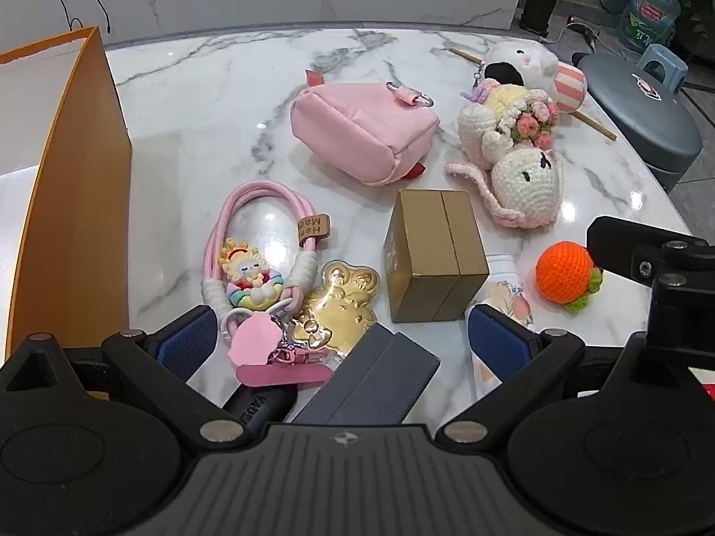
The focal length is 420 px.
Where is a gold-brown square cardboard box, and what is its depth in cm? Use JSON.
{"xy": [435, 257], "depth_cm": 21.0}
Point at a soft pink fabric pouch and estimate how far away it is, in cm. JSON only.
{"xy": [363, 132], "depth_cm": 26.5}
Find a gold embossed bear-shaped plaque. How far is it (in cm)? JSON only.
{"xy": [340, 305], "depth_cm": 24.4}
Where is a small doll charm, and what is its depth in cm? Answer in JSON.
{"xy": [250, 276], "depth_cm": 23.8}
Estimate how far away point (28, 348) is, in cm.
7.4
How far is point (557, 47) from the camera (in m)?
1.434
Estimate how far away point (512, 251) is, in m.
0.289
